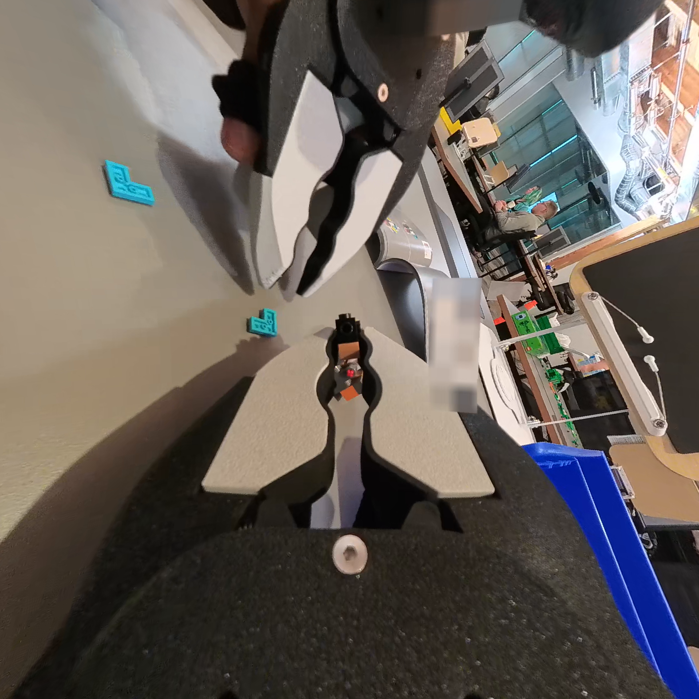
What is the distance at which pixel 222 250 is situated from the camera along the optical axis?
0.167 m

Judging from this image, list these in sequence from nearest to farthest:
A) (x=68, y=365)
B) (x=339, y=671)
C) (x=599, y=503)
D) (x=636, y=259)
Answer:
(x=339, y=671) → (x=68, y=365) → (x=599, y=503) → (x=636, y=259)

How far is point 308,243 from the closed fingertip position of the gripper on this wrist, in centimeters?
11.7

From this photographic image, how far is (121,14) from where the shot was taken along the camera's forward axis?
0.171m

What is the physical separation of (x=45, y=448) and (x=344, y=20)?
0.177 metres

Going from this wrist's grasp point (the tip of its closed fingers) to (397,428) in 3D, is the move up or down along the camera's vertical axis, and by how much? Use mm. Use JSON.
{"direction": "down", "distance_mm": 29}

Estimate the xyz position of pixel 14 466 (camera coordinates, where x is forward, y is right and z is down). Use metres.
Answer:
(0.084, -0.097, 0.034)

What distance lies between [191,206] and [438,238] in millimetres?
459

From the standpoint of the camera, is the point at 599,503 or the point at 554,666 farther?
the point at 599,503

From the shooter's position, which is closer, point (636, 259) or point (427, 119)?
point (427, 119)

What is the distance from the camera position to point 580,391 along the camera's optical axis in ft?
9.458

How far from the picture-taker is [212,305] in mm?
150

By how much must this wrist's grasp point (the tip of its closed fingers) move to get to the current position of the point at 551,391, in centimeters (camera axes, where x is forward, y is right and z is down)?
(158.7, 119.4, 25.4)

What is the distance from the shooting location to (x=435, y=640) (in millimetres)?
41

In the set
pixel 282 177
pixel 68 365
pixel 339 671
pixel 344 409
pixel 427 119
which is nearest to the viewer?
pixel 339 671

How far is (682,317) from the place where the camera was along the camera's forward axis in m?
0.400

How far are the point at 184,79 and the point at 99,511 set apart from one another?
0.823ft

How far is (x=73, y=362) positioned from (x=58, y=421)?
0.067ft

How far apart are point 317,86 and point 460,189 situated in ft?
8.876

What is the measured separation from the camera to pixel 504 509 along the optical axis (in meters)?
0.061

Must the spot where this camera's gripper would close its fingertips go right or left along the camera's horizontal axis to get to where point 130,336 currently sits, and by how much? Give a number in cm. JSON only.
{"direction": "left", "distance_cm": 8.8}

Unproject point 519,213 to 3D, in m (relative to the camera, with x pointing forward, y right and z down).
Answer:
(3.375, 1.955, -1.561)

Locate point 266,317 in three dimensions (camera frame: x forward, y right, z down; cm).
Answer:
(16.8, -4.8, -1.8)

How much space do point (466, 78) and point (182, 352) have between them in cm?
225.7

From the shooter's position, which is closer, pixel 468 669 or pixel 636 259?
pixel 468 669

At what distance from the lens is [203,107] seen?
7.68 inches

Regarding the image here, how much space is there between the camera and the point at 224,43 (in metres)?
0.240
